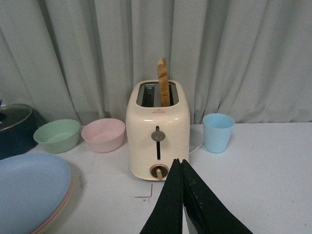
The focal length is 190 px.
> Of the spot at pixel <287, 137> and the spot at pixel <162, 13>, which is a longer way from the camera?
spot at pixel <287, 137>
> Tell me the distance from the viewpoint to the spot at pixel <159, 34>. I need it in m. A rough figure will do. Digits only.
0.46
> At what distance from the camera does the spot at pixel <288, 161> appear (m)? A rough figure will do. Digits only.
0.47
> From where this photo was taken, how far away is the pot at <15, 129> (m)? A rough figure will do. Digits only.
0.48
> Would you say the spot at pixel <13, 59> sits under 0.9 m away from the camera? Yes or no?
yes
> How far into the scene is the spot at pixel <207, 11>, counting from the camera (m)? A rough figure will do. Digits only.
0.44
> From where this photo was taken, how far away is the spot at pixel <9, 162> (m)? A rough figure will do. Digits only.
0.45
